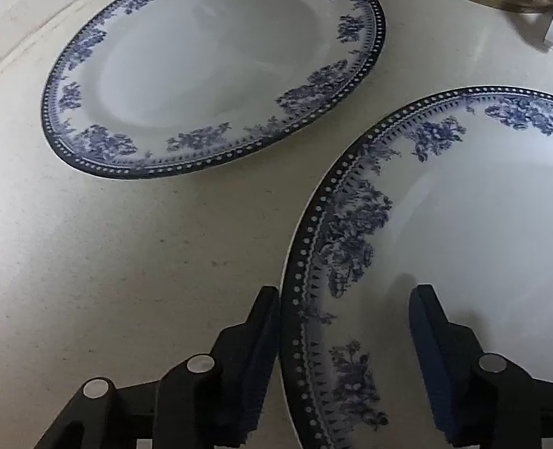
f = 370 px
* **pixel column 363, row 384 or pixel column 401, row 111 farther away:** Pixel column 401, row 111
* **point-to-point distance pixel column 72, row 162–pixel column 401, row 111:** 6.2 inches
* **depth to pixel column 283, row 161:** 6.2 inches
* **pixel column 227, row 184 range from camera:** 6.2 inches
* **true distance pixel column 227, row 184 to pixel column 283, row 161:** 1.0 inches
